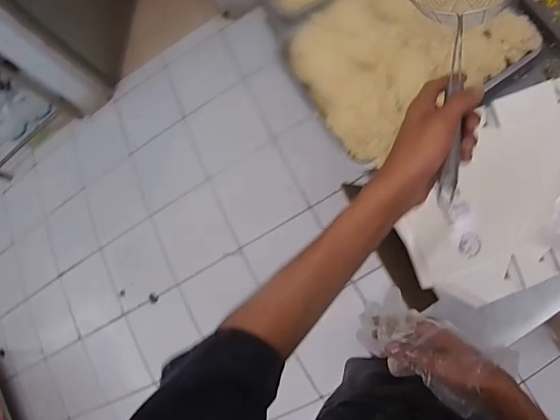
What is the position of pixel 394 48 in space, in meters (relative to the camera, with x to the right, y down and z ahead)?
(0.165, -0.237, 0.604)

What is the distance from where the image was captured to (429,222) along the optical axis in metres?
0.629

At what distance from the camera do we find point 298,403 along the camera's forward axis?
4.949 ft

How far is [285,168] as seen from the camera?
5.504 ft

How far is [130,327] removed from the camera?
167.4 centimetres

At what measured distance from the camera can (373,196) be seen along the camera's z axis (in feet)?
1.173

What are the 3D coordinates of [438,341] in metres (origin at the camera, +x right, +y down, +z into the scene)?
(0.156, 0.141, 0.423)

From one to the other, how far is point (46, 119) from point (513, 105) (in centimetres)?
201.5

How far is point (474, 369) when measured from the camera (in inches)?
15.01

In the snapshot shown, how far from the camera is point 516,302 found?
0.575m

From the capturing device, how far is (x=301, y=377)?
1.532 m

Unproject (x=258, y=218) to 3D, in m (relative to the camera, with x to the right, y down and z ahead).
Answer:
(-0.079, 0.031, 1.657)

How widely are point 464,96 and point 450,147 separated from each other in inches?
1.74

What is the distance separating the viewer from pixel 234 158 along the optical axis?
1730mm

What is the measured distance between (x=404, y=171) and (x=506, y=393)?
24.6 centimetres
